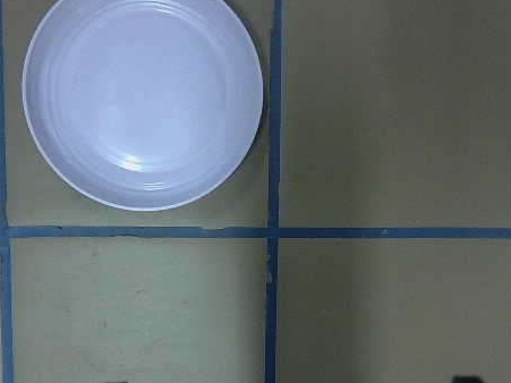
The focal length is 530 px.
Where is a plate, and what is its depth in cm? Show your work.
Position in the image: (144, 86)
Edge pixels: (23, 89), (262, 89)
Size in pixels = 262 - 23 = 239 px
Physical size ≈ 20.0 cm
Distance from the camera = focal length × physical size / size in pixels = 530 × 20.0 / 239 = 44.4 cm
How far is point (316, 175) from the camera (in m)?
0.474
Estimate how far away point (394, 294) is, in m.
0.488
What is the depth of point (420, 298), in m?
0.489
